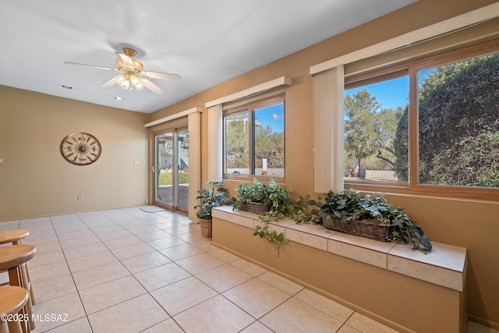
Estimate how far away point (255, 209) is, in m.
2.867
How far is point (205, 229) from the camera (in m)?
3.568
